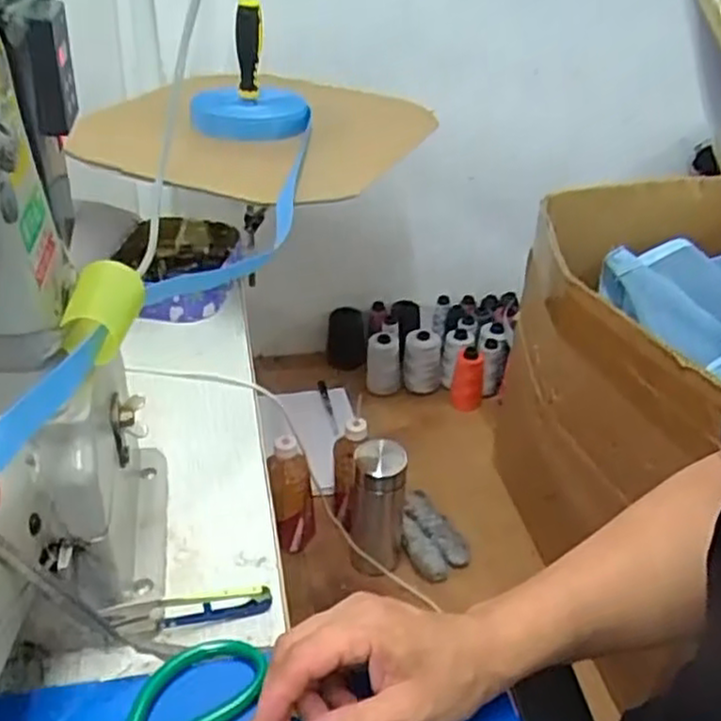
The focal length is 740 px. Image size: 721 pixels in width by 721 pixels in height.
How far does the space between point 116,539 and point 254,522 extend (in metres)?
0.105

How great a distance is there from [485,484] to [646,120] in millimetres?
644

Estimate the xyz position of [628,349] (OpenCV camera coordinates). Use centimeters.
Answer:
(25.8, -1.0, 70.8)

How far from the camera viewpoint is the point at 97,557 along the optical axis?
453mm

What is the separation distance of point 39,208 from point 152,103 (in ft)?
1.935

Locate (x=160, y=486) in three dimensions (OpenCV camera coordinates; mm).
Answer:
(-168, 106, 618)

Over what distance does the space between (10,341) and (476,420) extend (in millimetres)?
1047

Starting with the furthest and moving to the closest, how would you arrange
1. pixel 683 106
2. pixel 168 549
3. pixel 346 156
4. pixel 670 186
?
pixel 683 106 → pixel 670 186 → pixel 346 156 → pixel 168 549

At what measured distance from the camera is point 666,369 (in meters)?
0.670

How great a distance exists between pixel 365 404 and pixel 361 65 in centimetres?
59.0

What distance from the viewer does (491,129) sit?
1.215m

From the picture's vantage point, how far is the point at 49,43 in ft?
1.424

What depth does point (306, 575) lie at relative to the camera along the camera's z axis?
106.7 centimetres

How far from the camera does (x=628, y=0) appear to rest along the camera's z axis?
1052mm

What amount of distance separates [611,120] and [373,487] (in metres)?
0.681

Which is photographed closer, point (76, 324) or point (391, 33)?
point (76, 324)

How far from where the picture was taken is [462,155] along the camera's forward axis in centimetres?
123.1

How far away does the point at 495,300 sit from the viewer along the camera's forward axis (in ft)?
4.723

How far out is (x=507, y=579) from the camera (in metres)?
1.064

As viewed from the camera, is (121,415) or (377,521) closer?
(121,415)

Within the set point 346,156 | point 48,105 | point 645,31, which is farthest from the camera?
point 645,31

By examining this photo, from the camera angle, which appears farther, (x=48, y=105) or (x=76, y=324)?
(x=48, y=105)

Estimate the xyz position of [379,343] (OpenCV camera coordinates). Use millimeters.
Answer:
(35, -31, 1326)
